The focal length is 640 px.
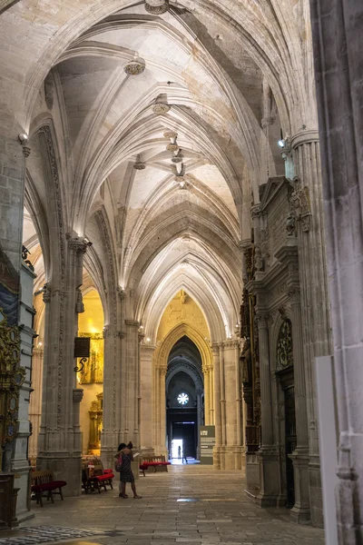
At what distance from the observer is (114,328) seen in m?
25.5

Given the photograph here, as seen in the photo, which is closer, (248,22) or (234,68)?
(248,22)

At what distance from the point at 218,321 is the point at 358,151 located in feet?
97.6

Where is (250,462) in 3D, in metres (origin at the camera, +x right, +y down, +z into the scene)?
(1.66, 4.60, 15.43)

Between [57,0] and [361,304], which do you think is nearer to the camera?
[361,304]

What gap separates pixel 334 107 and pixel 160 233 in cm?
2282

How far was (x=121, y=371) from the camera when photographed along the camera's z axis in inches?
990

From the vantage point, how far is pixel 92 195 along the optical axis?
1842 cm

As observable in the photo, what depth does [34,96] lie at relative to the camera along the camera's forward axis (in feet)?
40.2

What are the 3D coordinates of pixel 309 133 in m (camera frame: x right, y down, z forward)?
(2.15, -2.33, 10.68)

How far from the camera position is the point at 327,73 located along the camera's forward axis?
15.2ft

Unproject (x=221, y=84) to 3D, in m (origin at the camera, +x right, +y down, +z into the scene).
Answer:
(0.97, -4.50, 15.26)

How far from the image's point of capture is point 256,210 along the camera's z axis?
1452 centimetres

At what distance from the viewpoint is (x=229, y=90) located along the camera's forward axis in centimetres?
1521

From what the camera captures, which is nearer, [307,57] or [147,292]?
[307,57]

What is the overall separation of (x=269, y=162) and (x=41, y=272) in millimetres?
16689

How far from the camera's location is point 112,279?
83.4 feet

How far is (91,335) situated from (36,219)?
55.0 feet

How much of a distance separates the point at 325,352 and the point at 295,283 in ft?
5.56

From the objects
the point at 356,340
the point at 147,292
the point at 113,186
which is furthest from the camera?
the point at 147,292

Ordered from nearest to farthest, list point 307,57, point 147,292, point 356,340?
point 356,340 → point 307,57 → point 147,292

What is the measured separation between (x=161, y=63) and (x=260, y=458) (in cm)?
1005

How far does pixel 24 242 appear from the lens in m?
26.0
